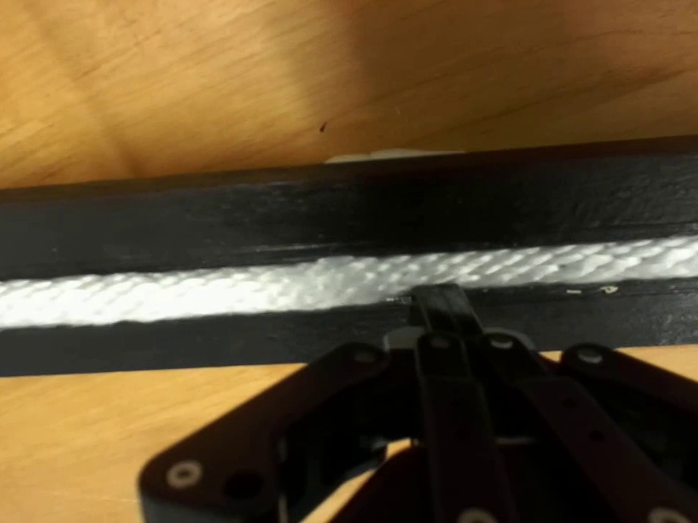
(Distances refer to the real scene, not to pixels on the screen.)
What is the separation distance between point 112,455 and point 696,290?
28.8 centimetres

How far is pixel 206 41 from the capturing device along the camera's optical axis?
0.619 feet

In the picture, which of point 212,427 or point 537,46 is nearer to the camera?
point 212,427

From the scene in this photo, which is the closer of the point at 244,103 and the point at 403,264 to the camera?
the point at 403,264

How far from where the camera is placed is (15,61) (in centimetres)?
19.5

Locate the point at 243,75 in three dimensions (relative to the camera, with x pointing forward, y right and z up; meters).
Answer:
(0.194, -0.038, 0.067)

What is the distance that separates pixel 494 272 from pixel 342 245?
4.8 centimetres

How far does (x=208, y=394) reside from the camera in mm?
269

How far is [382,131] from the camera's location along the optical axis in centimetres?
20.1

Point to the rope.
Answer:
(96,298)

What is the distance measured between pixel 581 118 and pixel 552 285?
0.069 m

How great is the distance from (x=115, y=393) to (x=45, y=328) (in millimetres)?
101

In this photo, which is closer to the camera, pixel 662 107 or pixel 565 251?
pixel 565 251

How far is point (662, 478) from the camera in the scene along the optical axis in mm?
75

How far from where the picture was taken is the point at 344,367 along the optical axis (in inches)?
4.53

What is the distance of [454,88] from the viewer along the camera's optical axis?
0.632 feet

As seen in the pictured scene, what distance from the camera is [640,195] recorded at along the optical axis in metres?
0.154

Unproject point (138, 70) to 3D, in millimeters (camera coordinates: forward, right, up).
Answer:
(195, -77, 70)
